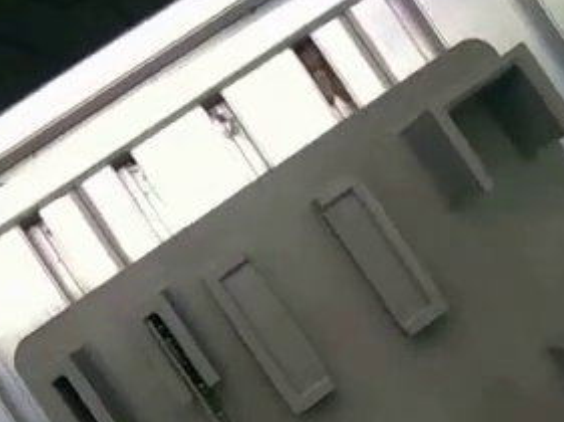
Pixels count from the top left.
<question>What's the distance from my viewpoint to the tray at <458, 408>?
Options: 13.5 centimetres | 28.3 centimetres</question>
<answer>28.3 centimetres</answer>
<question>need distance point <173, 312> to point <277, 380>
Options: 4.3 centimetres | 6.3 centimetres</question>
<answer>4.3 centimetres</answer>
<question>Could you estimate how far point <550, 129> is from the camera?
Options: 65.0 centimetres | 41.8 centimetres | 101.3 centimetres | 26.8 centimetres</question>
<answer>26.8 centimetres</answer>
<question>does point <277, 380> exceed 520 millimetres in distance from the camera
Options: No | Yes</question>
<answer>No</answer>
